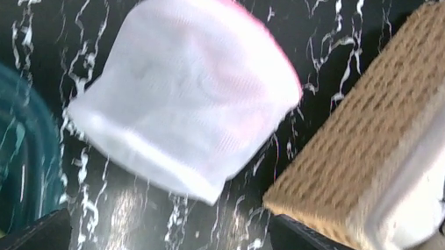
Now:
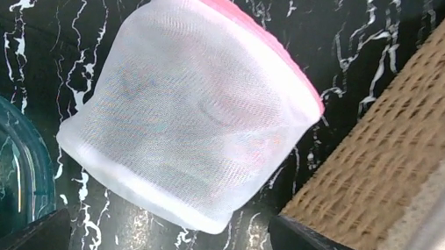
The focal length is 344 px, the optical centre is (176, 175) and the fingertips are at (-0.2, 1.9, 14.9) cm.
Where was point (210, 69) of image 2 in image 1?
[207, 51]
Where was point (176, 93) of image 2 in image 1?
[178, 71]
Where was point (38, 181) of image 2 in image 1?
[45, 154]
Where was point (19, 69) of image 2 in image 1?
[25, 58]
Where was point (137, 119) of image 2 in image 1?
[143, 93]
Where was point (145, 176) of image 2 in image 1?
[151, 141]
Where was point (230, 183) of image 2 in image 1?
[225, 150]
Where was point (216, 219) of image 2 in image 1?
[213, 184]
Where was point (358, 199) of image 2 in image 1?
[332, 178]
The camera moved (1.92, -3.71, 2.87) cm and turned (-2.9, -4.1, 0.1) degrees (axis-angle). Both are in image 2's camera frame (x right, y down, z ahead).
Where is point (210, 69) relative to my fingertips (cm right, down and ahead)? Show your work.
Match in image 1: (207, 51)
Lens distortion: small
Without the rotation = (207, 51) rotated by (2.9, 4.1, -0.1) degrees = (233, 30)
Parallax in y = 30 - 69 = -39 px
Pixels from centre = 30 - 175 = -145 px
Depth = (focal length * move down - pixels from centre * move ahead) / parallax = (344 * (-3.71) - (-145) * 2.87) / (-39) = (-1276.24 - (-416.15)) / (-39) = -860.09 / (-39) = 22.1 cm
Right of the camera = (x - centre x) * depth / focal length = (210 - 176) * 22.1 / 344 = 2.2 cm
Down from the camera = (y - centre y) * depth / focal length = (69 - 175) * 22.1 / 344 = -6.8 cm
Offset = (right, down, depth) - fingertips = (2.2, -6.8, 22.1) - (-0.2, 1.9, 14.9) = (2.4, -8.7, 7.2) cm
If I closed now, would that point be between the fingertips? no
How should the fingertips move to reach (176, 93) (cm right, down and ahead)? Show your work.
Match in image 1: (178, 71)
Lens distortion: small
Without the rotation = (178, 71) rotated by (2.9, 4.1, -0.1) degrees = (203, 51)
Parallax in y = 51 - 93 = -42 px
Pixels from centre = 51 - 175 = -124 px
Depth = (focal length * move down - pixels from centre * move ahead) / parallax = (344 * (-3.71) - (-124) * 2.87) / (-42) = (-1276.24 - (-355.88)) / (-42) = -920.36 / (-42) = 21.9 cm
Right of the camera = (x - centre x) * depth / focal length = (176 - 176) * 21.9 / 344 = 0.0 cm
Down from the camera = (y - centre y) * depth / focal length = (93 - 175) * 21.9 / 344 = -5.2 cm
Offset = (right, down, depth) - fingertips = (0.0, -5.2, 21.9) - (-0.2, 1.9, 14.9) = (0.2, -7.1, 7.0) cm
If I closed now, would that point be between the fingertips? no
